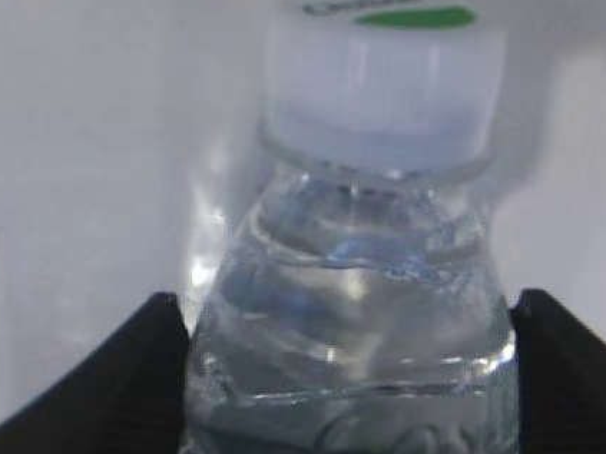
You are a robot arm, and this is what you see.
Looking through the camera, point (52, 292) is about 15 centimetres away.
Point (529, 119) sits 13 centimetres from the camera.
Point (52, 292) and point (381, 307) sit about 7 centimetres from each other.
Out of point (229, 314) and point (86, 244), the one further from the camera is point (86, 244).
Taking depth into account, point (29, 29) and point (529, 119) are 9 centimetres apart.
